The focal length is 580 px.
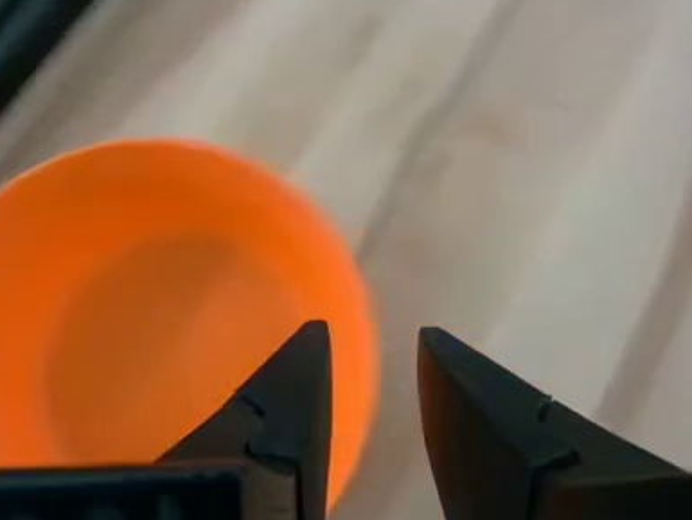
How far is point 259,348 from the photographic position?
188 millimetres

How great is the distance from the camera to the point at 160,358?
0.19 meters

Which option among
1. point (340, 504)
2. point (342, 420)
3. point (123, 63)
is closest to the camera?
point (342, 420)

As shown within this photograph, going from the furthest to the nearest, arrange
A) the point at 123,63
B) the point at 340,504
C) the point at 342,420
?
1. the point at 123,63
2. the point at 340,504
3. the point at 342,420

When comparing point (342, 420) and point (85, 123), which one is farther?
point (85, 123)

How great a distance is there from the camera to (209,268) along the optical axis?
191 millimetres

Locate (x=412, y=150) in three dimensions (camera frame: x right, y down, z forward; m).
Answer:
(0.024, -0.040, 0.211)

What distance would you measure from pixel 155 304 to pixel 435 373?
12.3cm

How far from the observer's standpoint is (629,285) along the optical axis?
0.682 ft

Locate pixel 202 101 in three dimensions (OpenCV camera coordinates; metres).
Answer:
(-0.052, -0.057, 0.207)

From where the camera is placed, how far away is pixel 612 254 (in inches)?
8.24

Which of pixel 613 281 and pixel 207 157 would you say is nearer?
pixel 207 157

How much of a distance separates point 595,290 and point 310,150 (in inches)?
4.41

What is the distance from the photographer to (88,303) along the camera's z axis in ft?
0.59

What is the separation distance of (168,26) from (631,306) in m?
0.20

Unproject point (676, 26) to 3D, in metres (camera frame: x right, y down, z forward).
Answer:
(0.130, -0.092, 0.230)

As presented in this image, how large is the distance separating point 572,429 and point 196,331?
141 millimetres

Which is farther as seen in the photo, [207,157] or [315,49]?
[315,49]

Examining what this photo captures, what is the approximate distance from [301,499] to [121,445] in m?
0.14

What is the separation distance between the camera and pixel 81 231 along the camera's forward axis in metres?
0.17

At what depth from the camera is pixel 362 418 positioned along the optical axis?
149 mm

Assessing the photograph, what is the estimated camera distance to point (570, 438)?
0.07m

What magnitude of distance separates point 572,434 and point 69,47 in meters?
0.21
